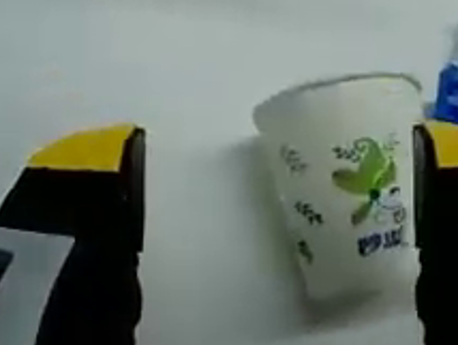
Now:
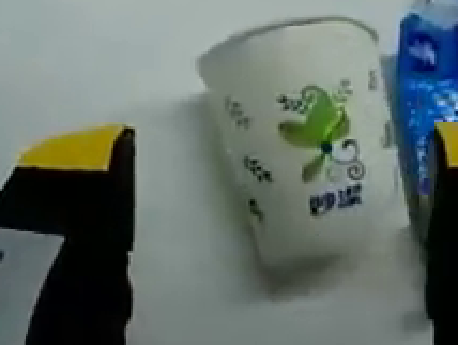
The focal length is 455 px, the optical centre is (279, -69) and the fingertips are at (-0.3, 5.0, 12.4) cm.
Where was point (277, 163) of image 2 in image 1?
[328, 207]
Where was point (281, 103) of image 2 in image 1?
[335, 153]
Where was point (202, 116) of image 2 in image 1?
[253, 160]
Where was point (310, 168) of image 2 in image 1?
[359, 212]
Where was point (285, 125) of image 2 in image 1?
[339, 173]
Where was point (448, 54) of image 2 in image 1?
out of view
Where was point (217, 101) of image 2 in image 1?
[271, 147]
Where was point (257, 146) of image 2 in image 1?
[310, 192]
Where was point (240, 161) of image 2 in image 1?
[293, 206]
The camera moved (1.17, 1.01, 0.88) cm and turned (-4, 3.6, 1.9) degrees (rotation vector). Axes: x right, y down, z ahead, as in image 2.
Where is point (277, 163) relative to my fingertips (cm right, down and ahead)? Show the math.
In image 1: (328, 207)
Lens distortion: too large to triangulate
Depth by eye ~ 13.3 cm
Right of the camera ~ -0.1 cm
Down from the camera ~ 7.5 cm
From the fingertips = (right, down, depth) - fingertips = (-0.1, 7.5, 13.3) - (-0.3, 5.0, 12.4) = (0.2, 2.5, 0.9) cm
Between the fingers? no
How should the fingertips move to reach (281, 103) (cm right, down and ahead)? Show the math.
In image 1: (335, 153)
Lens distortion: too large to triangulate
Depth by eye ~ 14.2 cm
Right of the camera ~ 0.1 cm
Down from the camera ~ 5.7 cm
From the fingertips = (right, down, depth) - fingertips = (0.1, 5.7, 14.2) - (-0.3, 5.0, 12.4) = (0.4, 0.7, 1.8) cm
Between the fingers? no
